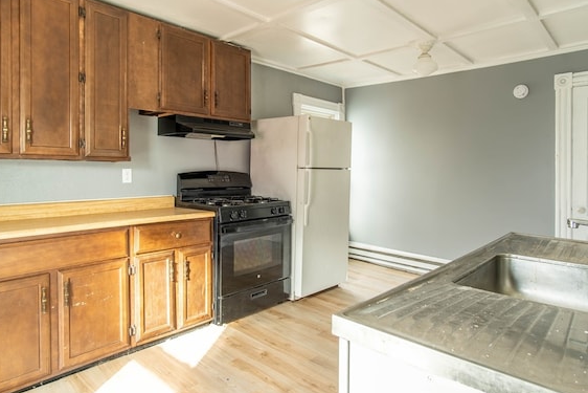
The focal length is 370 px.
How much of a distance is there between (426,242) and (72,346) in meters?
3.53

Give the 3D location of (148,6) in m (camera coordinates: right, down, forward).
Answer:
(-1.00, -1.30, 2.63)

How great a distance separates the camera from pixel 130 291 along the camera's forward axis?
7.87 ft

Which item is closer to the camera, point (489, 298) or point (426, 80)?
point (489, 298)

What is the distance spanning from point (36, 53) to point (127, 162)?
92cm

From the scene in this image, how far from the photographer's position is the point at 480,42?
3210 millimetres

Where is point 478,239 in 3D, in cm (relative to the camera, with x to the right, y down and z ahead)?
(195, 45, 388)

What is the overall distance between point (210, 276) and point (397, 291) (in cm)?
209

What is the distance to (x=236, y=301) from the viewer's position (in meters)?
2.98

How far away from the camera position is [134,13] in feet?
8.66

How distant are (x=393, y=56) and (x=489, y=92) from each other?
1068 millimetres

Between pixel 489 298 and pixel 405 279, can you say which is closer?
pixel 489 298

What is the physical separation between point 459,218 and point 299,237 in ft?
6.12

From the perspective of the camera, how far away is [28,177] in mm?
2458

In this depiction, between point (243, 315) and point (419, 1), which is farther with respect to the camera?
point (243, 315)

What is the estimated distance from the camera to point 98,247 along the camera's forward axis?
2.23 metres

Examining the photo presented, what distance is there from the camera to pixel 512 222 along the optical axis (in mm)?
3642

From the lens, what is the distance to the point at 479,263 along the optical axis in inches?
52.9

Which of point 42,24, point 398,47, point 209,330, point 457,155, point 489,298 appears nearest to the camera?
point 489,298

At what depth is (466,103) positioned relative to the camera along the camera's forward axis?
3930mm

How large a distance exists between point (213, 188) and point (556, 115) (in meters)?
3.18

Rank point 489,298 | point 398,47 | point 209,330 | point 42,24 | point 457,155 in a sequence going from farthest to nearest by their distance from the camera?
point 457,155 > point 398,47 > point 209,330 > point 42,24 > point 489,298

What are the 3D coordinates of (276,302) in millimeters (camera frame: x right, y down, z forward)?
(-152, 943, 3315)
